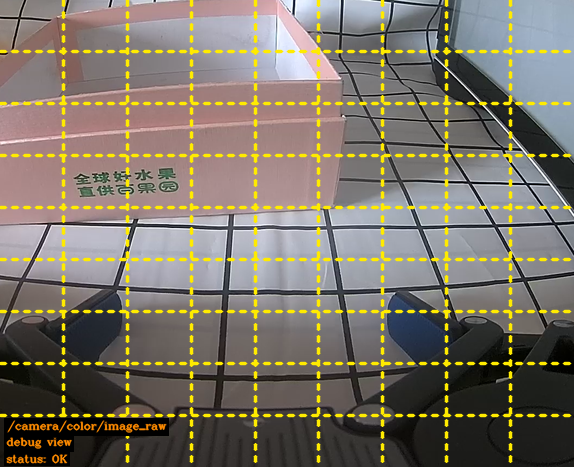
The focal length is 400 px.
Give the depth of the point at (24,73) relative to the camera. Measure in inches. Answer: Estimated at 8.8 inches.
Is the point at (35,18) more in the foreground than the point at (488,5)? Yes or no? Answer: No
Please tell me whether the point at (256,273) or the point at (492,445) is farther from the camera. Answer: The point at (256,273) is deeper.
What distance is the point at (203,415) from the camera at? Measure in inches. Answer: 2.3 inches from the camera.
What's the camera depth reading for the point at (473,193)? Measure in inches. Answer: The point at (473,193) sits about 9.1 inches away.
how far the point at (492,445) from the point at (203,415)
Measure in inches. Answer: The distance is about 1.7 inches.
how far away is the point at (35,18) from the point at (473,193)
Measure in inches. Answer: Roughly 16.3 inches.
